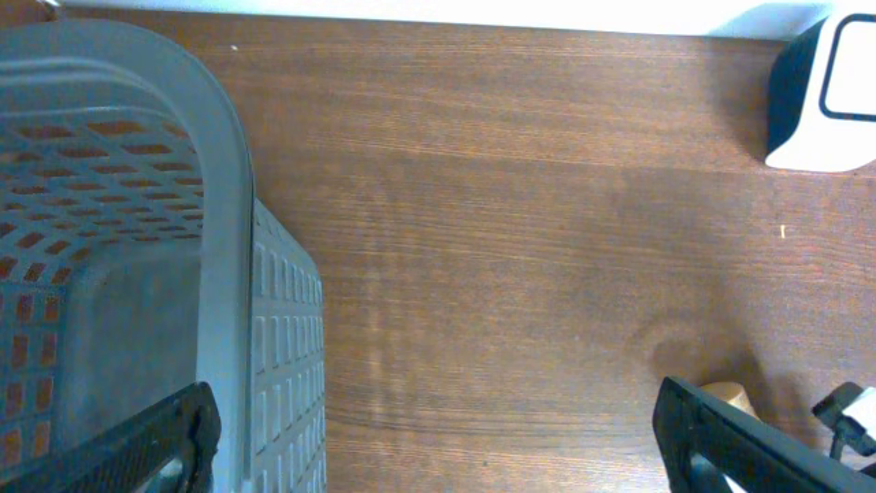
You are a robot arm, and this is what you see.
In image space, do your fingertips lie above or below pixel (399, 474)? above
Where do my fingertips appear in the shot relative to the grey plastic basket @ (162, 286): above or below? below
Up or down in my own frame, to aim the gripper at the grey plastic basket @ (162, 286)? down
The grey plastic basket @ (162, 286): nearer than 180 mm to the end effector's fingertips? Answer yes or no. no
